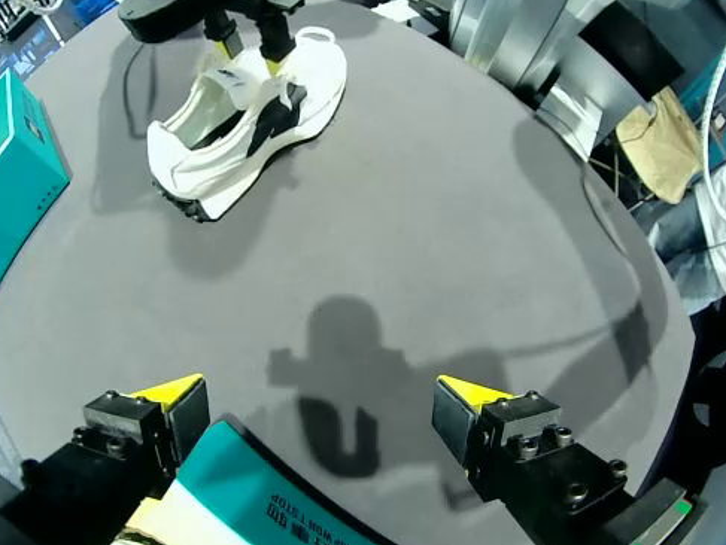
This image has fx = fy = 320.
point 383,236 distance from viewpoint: 0.334 m
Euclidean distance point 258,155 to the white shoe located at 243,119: 0.052 m
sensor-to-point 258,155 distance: 0.303 m
